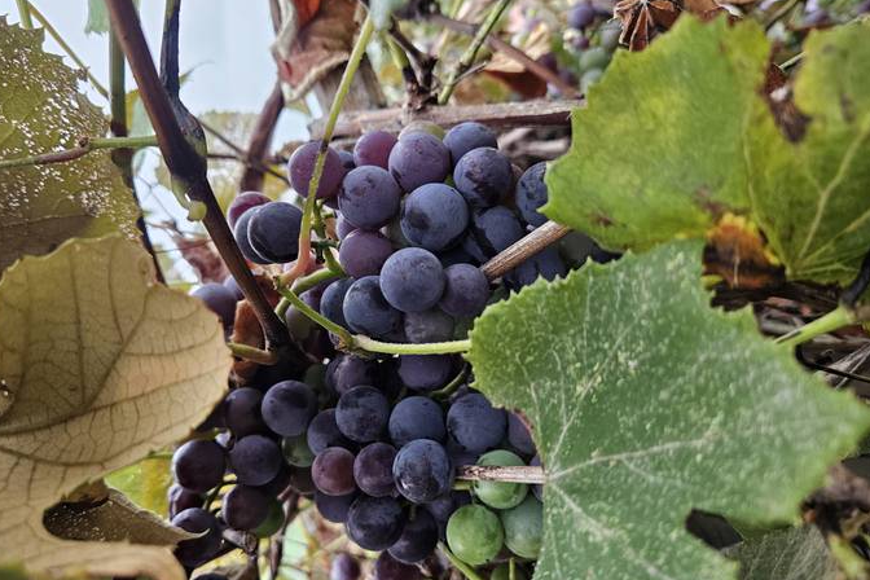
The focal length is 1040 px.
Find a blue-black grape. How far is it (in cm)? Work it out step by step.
Location: (422, 470)
Edge pixels: (421, 438), (425, 501)
Size in pixels = √((425 - 421)² + (501 - 438)²) = 63 px
Physical size ≈ 1.5 cm
Depth = focal length × physical size / size in pixels = 1040 × 1.5 / 63 = 24.8 cm
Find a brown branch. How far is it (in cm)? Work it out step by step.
Location: (455, 117)
Edge pixels: (310, 127), (581, 104)
Size in pixels = √((581 - 310)² + (127 - 104)²) = 272 px
Physical size ≈ 8.5 cm
Depth = focal length × physical size / size in pixels = 1040 × 8.5 / 272 = 32.5 cm
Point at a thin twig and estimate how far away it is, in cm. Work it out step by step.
Location: (523, 249)
Edge pixels: (484, 273), (563, 225)
Size in pixels = √((563 - 484)² + (273 - 225)²) = 92 px
Physical size ≈ 2.1 cm
Depth = focal length × physical size / size in pixels = 1040 × 2.1 / 92 = 23.7 cm
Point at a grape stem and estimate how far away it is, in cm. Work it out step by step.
Location: (325, 145)
Edge pixels: (289, 282), (369, 16)
Size in pixels = √((369 - 289)² + (282 - 16)²) = 278 px
Physical size ≈ 6.5 cm
Depth = focal length × physical size / size in pixels = 1040 × 6.5 / 278 = 24.3 cm
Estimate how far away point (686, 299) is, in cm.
18.8
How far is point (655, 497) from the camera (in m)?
0.192
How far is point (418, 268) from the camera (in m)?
0.235
